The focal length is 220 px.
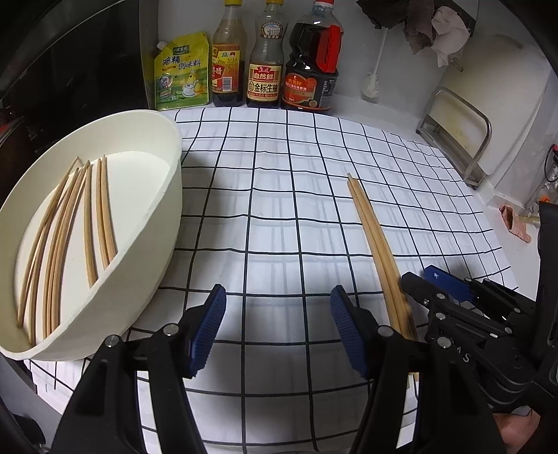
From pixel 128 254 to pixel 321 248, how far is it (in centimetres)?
15.9

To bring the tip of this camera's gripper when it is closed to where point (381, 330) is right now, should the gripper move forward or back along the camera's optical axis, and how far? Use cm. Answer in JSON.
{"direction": "back", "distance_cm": 5.8}

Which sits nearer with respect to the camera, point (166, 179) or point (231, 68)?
point (166, 179)

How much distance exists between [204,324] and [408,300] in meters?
0.183

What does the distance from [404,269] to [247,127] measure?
0.969 ft

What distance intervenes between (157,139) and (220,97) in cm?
22.4

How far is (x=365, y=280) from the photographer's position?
0.596 ft

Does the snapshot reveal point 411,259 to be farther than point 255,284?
Yes

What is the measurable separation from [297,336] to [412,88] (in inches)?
23.28

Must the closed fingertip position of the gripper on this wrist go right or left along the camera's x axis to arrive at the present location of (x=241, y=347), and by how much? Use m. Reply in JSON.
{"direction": "left", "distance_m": 0.026}

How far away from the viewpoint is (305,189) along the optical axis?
24.0 centimetres

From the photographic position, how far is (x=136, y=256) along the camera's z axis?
9.5 cm

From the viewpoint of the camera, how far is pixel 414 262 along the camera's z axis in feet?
0.655

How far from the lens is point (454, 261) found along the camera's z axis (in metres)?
0.207

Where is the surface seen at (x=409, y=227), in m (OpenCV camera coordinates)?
(0.161, -0.009, 0.229)

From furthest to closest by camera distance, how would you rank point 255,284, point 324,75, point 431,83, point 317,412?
point 431,83 → point 324,75 → point 255,284 → point 317,412

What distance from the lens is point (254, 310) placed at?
0.156m

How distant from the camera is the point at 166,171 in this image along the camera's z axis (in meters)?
0.202

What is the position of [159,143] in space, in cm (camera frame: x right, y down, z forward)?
(-13.3, -10.3, 19.8)

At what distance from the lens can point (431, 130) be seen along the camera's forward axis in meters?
0.442

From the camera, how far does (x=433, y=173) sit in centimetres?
31.5

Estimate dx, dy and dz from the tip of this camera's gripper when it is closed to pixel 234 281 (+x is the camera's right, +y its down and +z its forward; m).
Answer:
(-0.036, 0.003, 0.037)

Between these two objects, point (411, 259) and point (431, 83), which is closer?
point (411, 259)

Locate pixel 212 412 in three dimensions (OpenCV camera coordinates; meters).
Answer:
(-0.044, 0.118, 0.101)

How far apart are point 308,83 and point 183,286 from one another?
14.27 inches

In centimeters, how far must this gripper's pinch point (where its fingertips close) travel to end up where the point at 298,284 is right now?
4.6

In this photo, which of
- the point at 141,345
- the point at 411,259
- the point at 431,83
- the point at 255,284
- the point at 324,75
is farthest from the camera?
the point at 431,83
